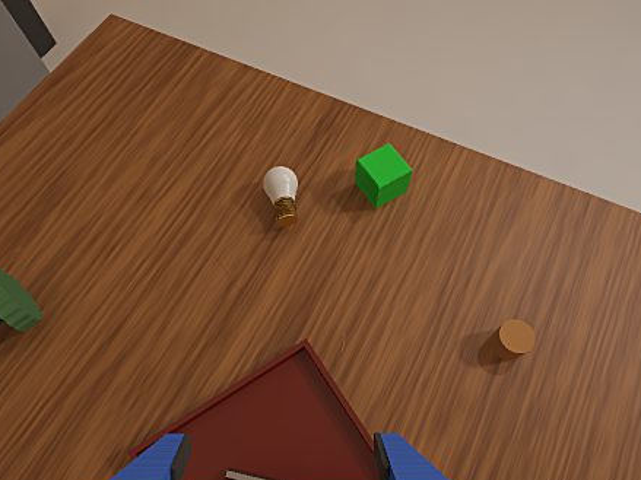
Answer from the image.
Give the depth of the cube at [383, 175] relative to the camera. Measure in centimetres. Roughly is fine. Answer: 30
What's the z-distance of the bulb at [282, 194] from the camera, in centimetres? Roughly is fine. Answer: 30
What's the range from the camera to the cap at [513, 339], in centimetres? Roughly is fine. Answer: 26
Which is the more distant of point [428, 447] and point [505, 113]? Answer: point [505, 113]
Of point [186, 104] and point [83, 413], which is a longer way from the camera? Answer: point [186, 104]
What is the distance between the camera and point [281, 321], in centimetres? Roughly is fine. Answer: 28
